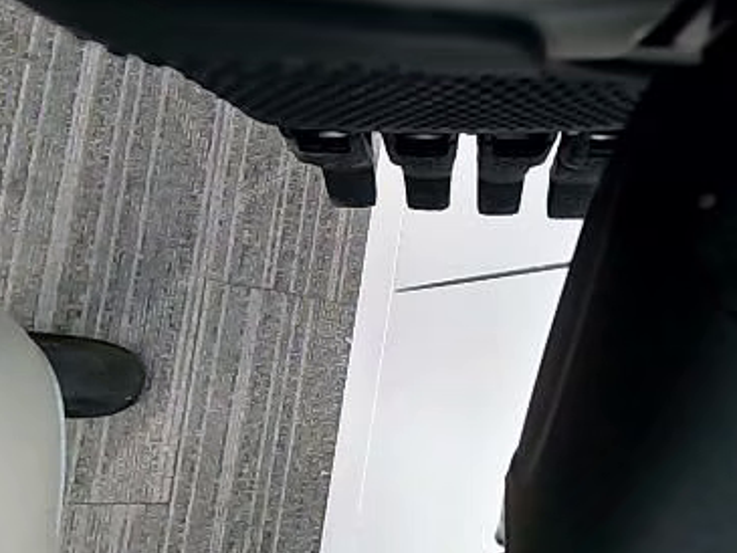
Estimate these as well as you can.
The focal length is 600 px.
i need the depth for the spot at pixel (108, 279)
I'd estimate 588 mm.
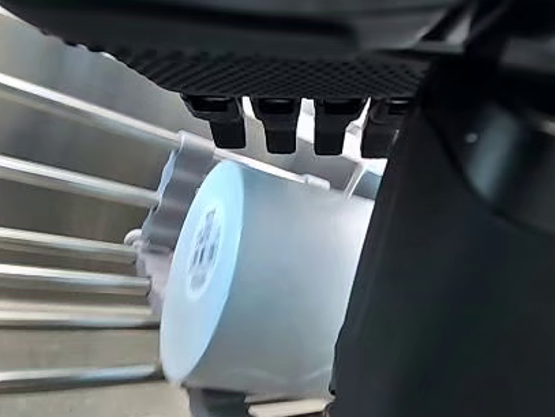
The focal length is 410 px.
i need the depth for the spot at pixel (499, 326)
I'd estimate 45 mm.
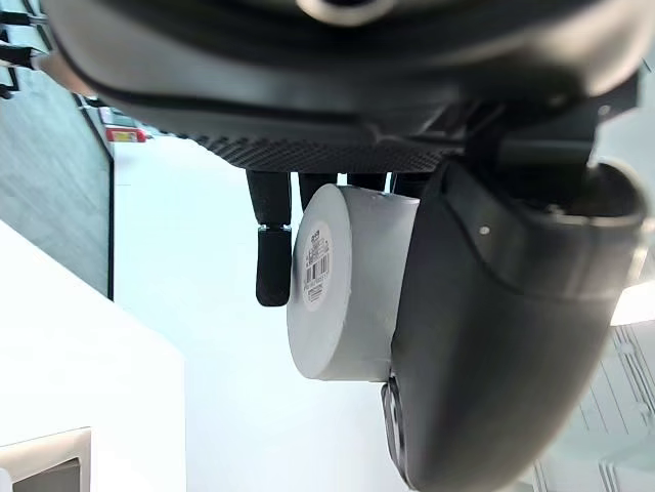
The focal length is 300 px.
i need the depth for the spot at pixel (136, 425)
I'd estimate 479 mm.
